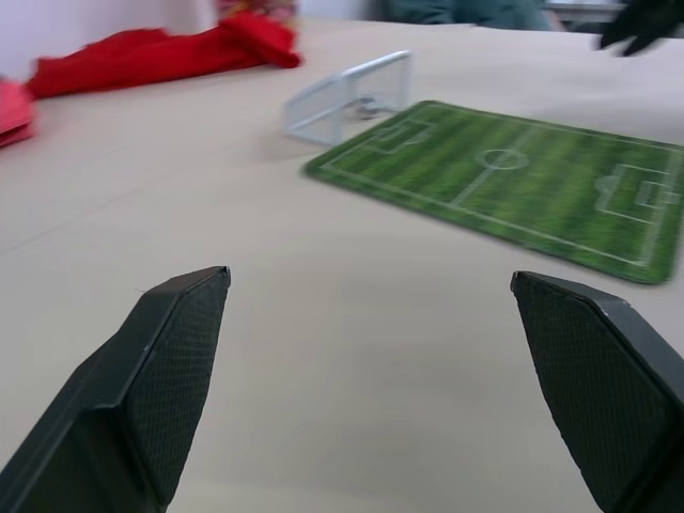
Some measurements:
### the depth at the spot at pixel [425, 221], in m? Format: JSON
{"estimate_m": 0.257}

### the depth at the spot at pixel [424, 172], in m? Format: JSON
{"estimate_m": 0.308}

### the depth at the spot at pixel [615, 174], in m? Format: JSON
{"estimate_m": 0.293}

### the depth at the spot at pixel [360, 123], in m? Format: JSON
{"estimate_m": 0.398}

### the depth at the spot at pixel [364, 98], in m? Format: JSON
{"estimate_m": 0.445}

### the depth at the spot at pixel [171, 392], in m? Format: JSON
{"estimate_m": 0.068}

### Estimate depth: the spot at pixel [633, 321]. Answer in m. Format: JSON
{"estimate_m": 0.068}

